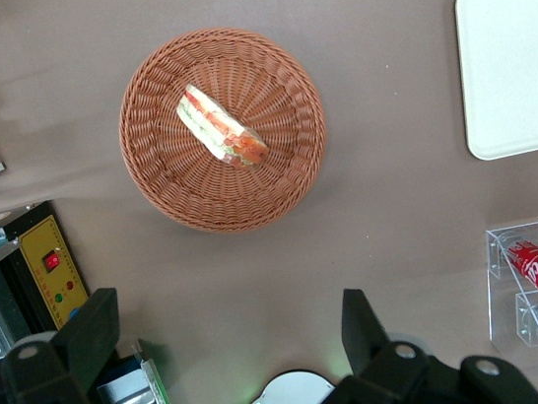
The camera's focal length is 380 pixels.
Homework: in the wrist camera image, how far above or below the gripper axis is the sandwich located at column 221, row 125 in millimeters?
Just 57 mm up.
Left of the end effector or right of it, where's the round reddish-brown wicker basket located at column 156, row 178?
Left, I think.
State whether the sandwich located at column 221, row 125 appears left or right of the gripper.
Left, that's it.
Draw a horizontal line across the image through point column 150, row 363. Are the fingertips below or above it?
In the image, the fingertips are above point column 150, row 363.
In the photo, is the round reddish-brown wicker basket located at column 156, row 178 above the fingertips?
Yes.
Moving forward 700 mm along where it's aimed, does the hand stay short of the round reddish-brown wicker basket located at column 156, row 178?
No.
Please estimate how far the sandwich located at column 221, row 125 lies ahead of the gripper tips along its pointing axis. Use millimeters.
Estimated 334 mm.
